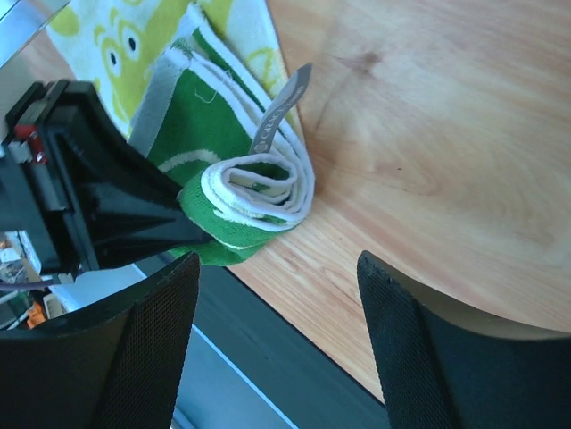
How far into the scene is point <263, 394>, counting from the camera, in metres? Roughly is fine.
0.35m
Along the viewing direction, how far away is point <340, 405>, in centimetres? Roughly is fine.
28cm
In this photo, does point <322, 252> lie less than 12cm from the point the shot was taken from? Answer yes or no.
No
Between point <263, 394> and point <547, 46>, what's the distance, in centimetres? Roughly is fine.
36cm
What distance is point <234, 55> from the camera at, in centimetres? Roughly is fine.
20cm
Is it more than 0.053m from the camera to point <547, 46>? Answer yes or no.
Yes
